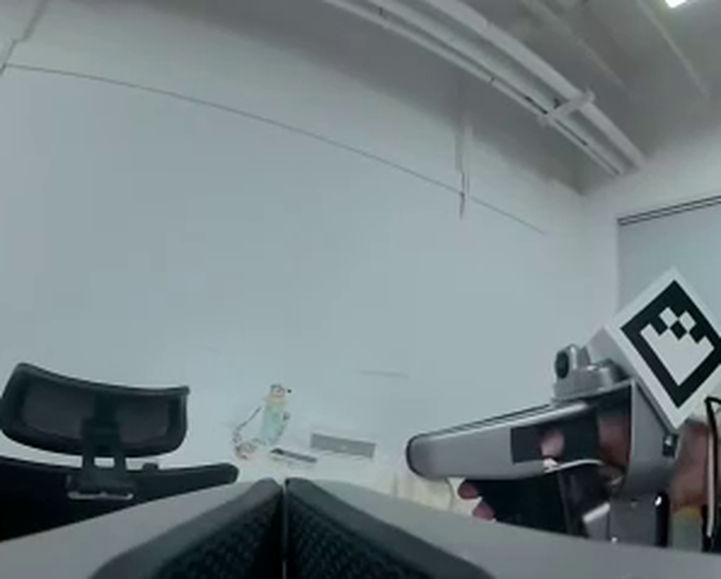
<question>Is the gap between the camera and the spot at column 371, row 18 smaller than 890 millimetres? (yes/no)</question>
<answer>no</answer>
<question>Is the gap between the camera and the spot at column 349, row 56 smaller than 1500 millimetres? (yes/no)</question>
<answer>no</answer>
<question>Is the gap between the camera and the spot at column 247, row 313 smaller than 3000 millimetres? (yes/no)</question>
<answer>yes</answer>
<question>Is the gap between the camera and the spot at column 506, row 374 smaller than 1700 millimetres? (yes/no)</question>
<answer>no</answer>
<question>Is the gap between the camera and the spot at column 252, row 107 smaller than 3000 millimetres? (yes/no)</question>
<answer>yes</answer>
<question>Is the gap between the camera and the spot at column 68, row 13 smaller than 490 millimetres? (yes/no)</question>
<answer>no</answer>
